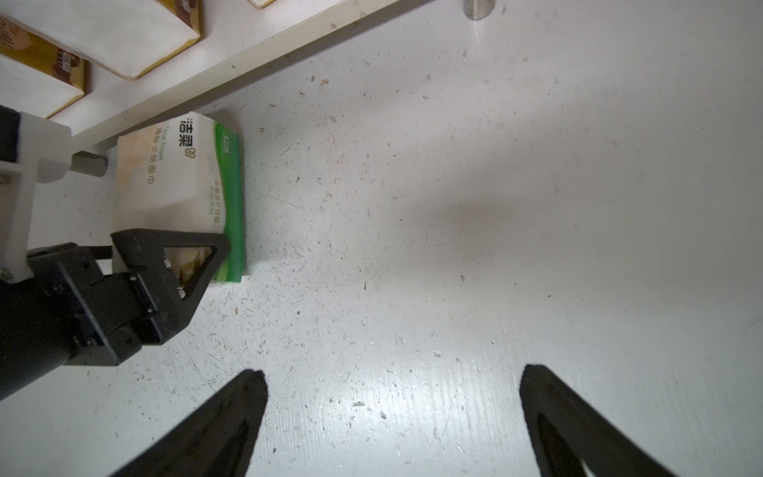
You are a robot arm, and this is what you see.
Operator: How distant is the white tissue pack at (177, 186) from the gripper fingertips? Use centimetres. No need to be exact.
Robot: 23 centimetres away.
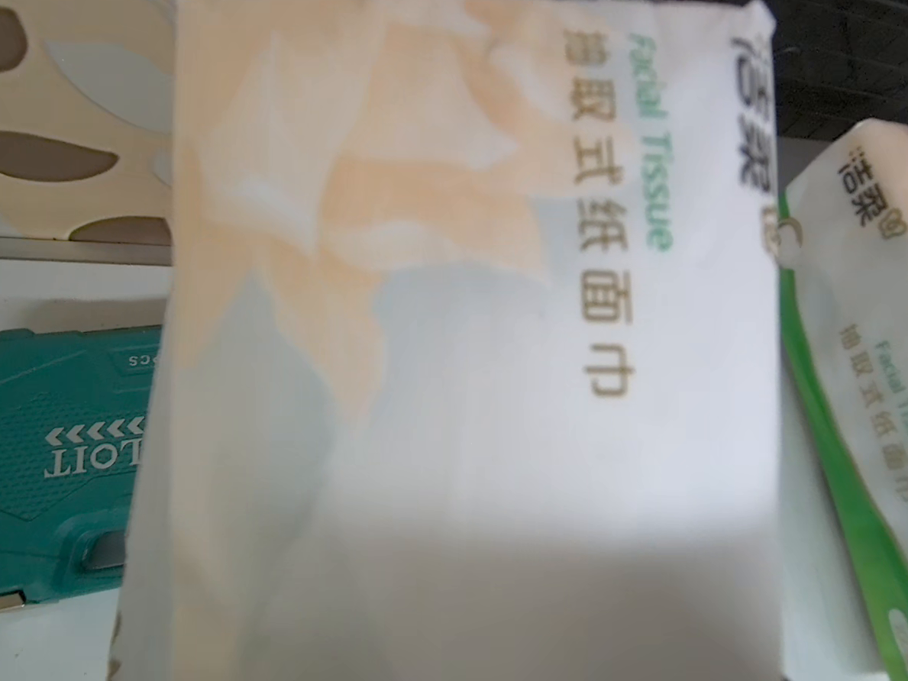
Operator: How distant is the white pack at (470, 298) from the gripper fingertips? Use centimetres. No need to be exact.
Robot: 7 centimetres away.
